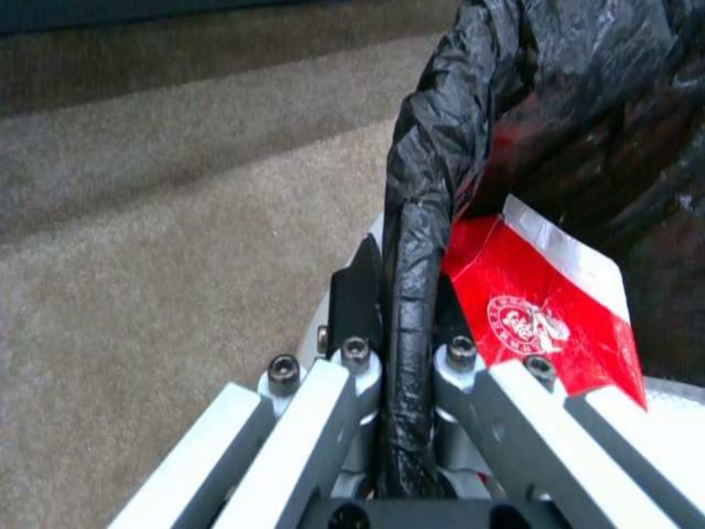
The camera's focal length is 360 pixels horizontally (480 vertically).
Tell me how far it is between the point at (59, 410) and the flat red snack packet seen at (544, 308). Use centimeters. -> 41.9 cm
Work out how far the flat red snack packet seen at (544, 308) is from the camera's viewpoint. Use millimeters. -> 209 mm
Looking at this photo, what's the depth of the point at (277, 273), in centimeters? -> 44.7 cm
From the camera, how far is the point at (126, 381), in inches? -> 14.3 in
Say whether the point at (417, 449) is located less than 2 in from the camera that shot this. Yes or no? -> No
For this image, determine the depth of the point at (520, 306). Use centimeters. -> 21.1 cm
